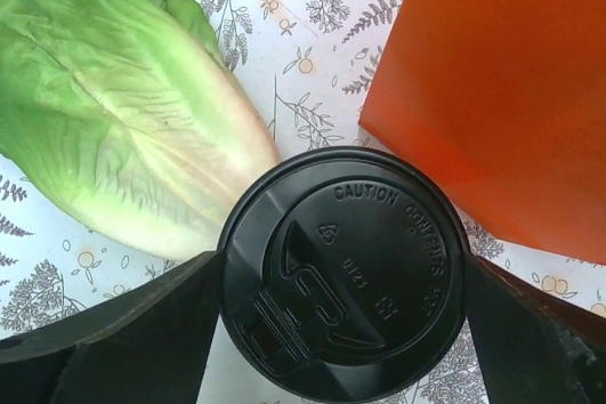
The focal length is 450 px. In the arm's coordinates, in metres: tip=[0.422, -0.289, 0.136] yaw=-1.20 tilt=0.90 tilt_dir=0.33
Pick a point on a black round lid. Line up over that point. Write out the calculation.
Black round lid: pixel (345, 245)
Where the gripper would land: (342, 264)
Gap right in the image ≈ 0.000 m
Gap up in the image ≈ 0.008 m
Image right, in the arm's axes = (cos(yaw), sin(yaw)) = (cos(-1.20), sin(-1.20)) = (0.362, -0.932)
Image up, in the arm's axes = (-sin(yaw), cos(yaw)) = (0.932, 0.362)
Move = gap right · image right + gap up · image up = 0.000 · (0.362, -0.932) + 0.008 · (0.932, 0.362) = (0.007, 0.003) m
Goal = tip + move = (0.422, -0.289) + (0.007, 0.003) = (0.429, -0.286) m
Length of the move = √(0.007² + 0.003²) = 0.008 m
Lined up to begin with (within 0.02 m)? 0.008 < 0.02, so yes
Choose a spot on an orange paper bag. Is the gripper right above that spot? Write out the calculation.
Orange paper bag: pixel (547, 81)
Where the gripper would land: (342, 264)
Gap right in the image ≈ 0.040 m
Gap up in the image ≈ 0.044 m
Image right, in the arm's axes = (cos(yaw), sin(yaw)) = (cos(-1.20), sin(-1.20)) = (0.362, -0.932)
Image up, in the arm's axes = (-sin(yaw), cos(yaw)) = (0.932, 0.362)
Move = gap right · image right + gap up · image up = 0.040 · (0.362, -0.932) + 0.044 · (0.932, 0.362) = (0.055, -0.021) m
Goal = tip + move = (0.422, -0.289) + (0.055, -0.021) = (0.477, -0.310) m
Length of the move = √(0.055² + (-0.021)²) = 0.059 m
Lined up (within 0.02 m)? 0.059 ≥ 0.02, so no
